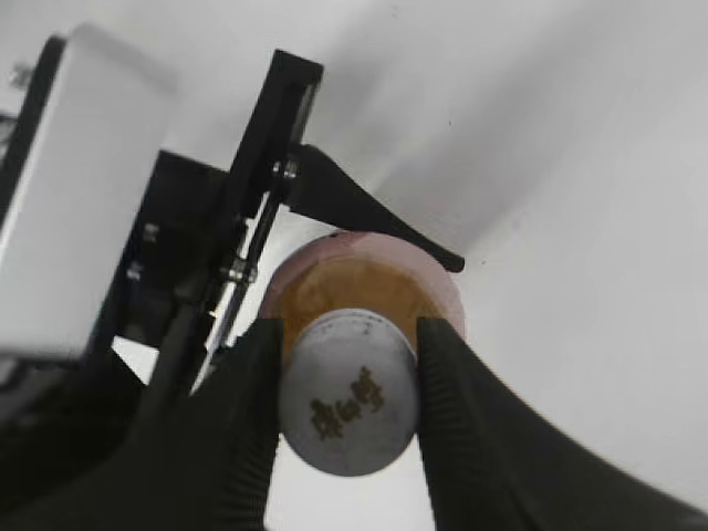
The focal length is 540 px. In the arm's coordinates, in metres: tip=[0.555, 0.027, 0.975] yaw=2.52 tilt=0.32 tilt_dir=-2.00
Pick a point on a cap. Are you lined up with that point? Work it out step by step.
Cap: pixel (349, 392)
Going straight down, the gripper lands at: (351, 359)
Offset right in the image ≈ 0.001 m
Offset up in the image ≈ 0.001 m
Image right, in the arm's axes = (cos(yaw), sin(yaw)) = (cos(2.52), sin(2.52)) = (-0.813, 0.582)
Image up, in the arm's axes = (-sin(yaw), cos(yaw)) = (-0.582, -0.813)
Move = offset right × image right + offset up × image up = 0.001 × (-0.813, 0.582) + 0.001 × (-0.582, -0.813) = (-0.001, 0.000) m
New position = tip + move = (0.555, 0.027) + (-0.001, 0.000) = (0.554, 0.027) m
Length of the move = √((-0.001)² + 0.000²) = 0.001 m
Lined up (within 0.02 m)? 0.001 < 0.02, so yes
